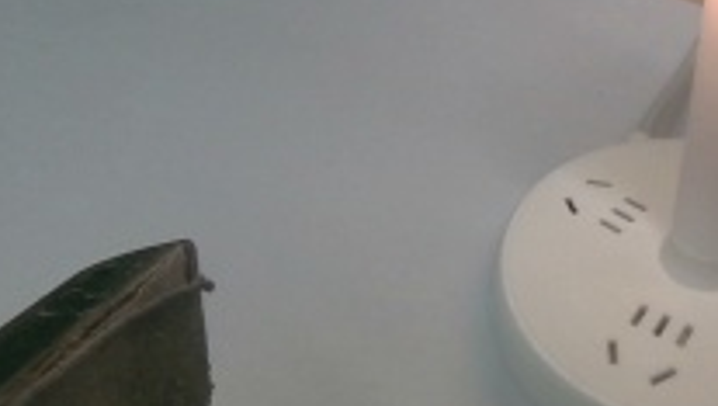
pixel (286, 116) depth (cm) ... 32.6
pixel (327, 352) depth (cm) ... 23.1
pixel (657, 310) depth (cm) ... 18.7
pixel (681, 230) depth (cm) ... 18.5
pixel (345, 74) depth (cm) ... 34.5
pixel (300, 324) depth (cm) ... 24.0
range to pixel (445, 88) (cm) ... 32.7
